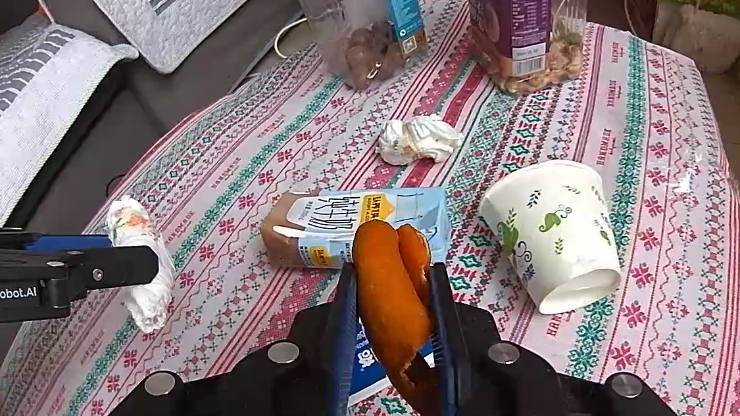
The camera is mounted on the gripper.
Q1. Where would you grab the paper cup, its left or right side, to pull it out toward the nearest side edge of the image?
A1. right

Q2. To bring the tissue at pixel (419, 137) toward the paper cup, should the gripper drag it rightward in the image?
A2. yes

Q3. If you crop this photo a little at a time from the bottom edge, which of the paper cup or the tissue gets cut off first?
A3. the paper cup

